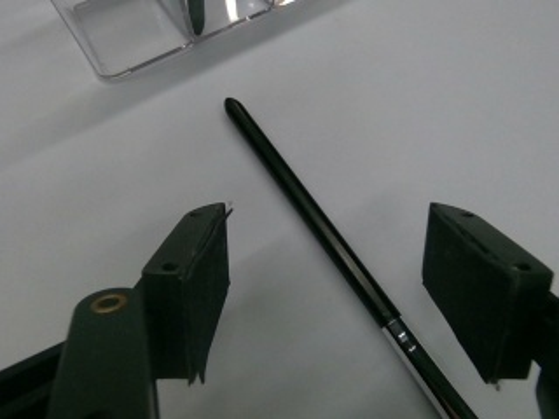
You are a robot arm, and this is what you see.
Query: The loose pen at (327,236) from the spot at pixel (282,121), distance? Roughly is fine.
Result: 5 cm.
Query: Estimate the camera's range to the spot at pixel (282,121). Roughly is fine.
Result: 15 cm.
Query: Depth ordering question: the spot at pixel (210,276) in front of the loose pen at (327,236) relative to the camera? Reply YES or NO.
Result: YES.
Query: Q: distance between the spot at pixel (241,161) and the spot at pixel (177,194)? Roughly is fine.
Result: 3 cm.
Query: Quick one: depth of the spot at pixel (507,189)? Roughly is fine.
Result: 13 cm.
